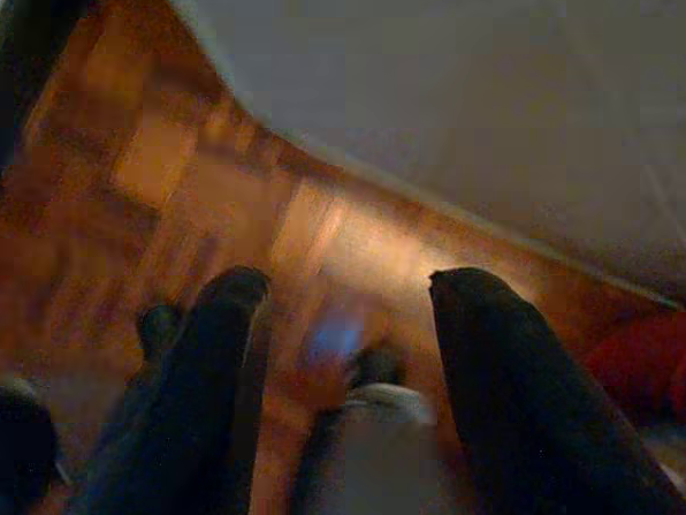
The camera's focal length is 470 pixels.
Q: the depth at the surface at (x=576, y=328), in inches? Digits only.
A: 24.6
Q: What distance is the surface at (x=36, y=152) from the camera at, in inches? Digits only.
A: 27.5
Q: which is deeper the surface at (x=21, y=146) or the surface at (x=538, y=316)
A: surface at (x=21, y=146)
